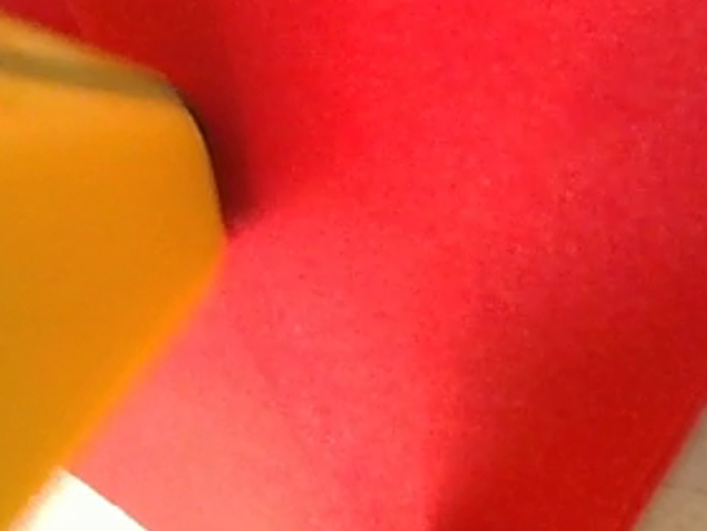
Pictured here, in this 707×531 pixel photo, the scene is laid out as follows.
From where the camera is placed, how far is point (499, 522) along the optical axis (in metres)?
0.083

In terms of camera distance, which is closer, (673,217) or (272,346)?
(673,217)

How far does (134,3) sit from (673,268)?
4.7 cm

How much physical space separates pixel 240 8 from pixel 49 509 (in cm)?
7.9

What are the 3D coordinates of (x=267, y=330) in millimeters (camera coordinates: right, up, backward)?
(-7, -6, -89)

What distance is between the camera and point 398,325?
79 millimetres

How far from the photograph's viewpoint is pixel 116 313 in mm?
72

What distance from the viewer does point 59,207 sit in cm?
6.5

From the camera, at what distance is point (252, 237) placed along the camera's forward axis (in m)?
0.084

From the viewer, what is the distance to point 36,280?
65 millimetres

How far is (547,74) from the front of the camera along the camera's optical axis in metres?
0.062

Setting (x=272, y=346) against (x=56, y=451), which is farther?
(x=272, y=346)

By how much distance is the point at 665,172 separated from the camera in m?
0.061

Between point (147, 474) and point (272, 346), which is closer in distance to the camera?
point (272, 346)

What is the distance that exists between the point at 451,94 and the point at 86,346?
0.030 metres

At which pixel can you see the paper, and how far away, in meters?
[512,69], 0.064 meters

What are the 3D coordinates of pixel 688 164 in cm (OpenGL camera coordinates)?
(2.1, 0.6, -5.9)
